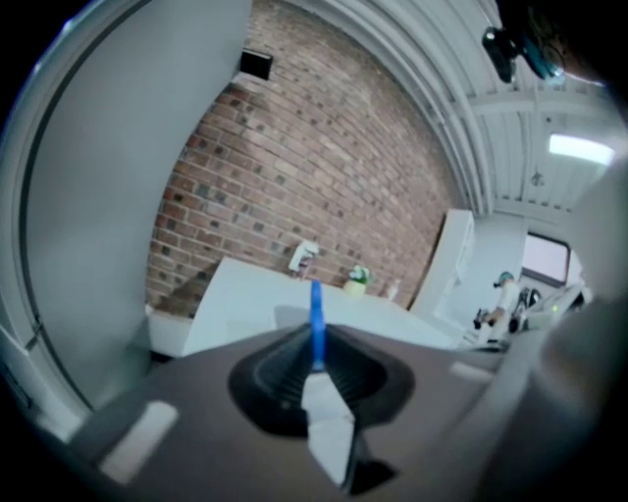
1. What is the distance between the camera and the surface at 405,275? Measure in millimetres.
It's roughly 1236 millimetres from the lens.
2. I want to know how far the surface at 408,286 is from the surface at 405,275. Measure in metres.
It's about 0.197 metres.
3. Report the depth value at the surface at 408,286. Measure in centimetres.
The camera is 132.7 centimetres from the surface at 408,286.
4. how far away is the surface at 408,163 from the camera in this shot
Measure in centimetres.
92.6 centimetres from the camera.
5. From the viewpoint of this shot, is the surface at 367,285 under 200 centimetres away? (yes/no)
Yes.
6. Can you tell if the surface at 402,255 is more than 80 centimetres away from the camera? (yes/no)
Yes.
